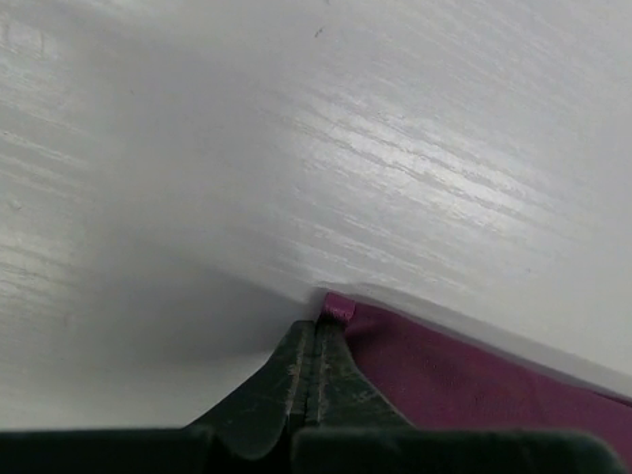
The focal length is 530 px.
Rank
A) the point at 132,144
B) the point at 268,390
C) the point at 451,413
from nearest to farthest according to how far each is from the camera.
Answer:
the point at 268,390, the point at 132,144, the point at 451,413

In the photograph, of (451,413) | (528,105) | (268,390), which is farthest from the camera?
(451,413)

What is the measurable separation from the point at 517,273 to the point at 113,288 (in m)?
0.12

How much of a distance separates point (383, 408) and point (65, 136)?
91 millimetres

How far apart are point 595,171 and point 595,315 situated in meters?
0.05

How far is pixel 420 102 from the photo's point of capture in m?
0.14

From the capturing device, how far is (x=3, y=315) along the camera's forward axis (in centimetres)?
12.9

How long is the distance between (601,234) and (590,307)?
2.6 cm

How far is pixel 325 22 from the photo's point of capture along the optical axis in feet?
0.42

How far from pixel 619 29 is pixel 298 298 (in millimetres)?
115

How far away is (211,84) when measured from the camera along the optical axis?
0.13m

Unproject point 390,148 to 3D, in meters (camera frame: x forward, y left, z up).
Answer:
(0.140, -0.020, 0.023)

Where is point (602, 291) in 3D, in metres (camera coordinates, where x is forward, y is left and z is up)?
(0.172, -0.096, -0.018)

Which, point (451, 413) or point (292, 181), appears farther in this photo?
point (451, 413)

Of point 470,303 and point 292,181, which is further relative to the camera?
point 470,303

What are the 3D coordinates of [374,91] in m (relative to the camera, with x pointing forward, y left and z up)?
(0.135, -0.015, 0.036)

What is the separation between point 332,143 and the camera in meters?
0.14

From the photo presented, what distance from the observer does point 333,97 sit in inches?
5.24

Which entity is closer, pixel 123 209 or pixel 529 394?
pixel 123 209

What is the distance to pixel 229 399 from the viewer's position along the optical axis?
90 millimetres

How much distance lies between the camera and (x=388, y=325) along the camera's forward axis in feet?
0.50

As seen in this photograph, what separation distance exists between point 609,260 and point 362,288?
8.5 cm

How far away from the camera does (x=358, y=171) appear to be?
0.459 ft
